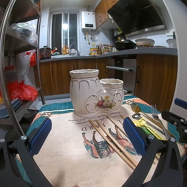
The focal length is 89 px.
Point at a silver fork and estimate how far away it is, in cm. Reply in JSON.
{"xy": [158, 119], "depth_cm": 20.2}
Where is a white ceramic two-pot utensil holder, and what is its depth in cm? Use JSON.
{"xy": [96, 93], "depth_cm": 23.3}
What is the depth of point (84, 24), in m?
1.58
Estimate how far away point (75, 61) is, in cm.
150.5
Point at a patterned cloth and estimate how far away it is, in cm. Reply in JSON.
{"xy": [65, 143], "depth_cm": 16.1}
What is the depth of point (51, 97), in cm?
162.4
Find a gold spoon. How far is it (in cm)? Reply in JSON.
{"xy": [136, 108], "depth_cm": 26.5}
